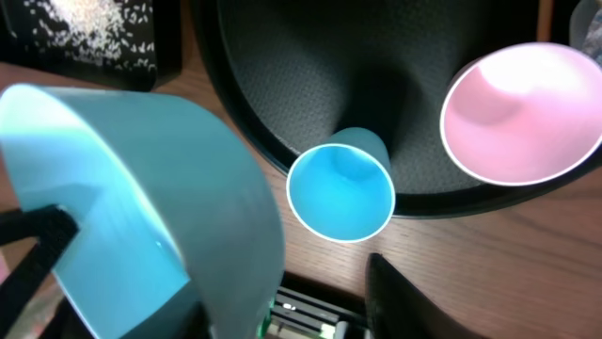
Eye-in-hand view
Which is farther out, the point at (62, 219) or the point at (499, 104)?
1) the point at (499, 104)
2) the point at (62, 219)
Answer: 1
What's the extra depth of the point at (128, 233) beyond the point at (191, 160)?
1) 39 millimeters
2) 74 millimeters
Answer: 2
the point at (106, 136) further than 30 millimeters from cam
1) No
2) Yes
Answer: 2
